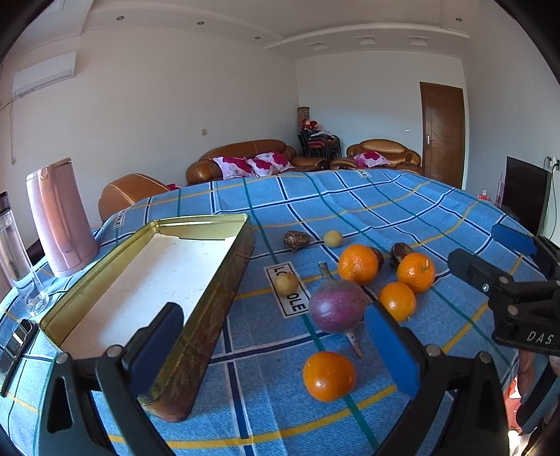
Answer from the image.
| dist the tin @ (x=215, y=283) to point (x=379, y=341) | 5.8 in |
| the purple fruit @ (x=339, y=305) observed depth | 6.2 in |
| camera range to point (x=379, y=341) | 3.3 in |
